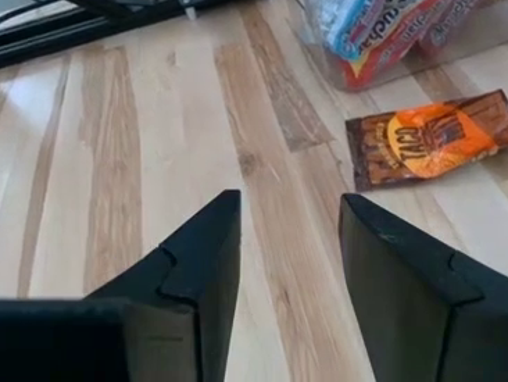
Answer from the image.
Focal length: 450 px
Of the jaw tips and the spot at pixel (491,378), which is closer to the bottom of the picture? the spot at pixel (491,378)
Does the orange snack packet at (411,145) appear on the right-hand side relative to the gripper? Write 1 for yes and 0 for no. 1
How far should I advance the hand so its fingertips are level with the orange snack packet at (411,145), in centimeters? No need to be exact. 24 cm
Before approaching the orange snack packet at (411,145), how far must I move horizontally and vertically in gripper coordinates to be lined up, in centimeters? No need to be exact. 12 cm right / 8 cm down
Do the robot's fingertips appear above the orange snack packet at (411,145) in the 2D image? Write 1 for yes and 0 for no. 0
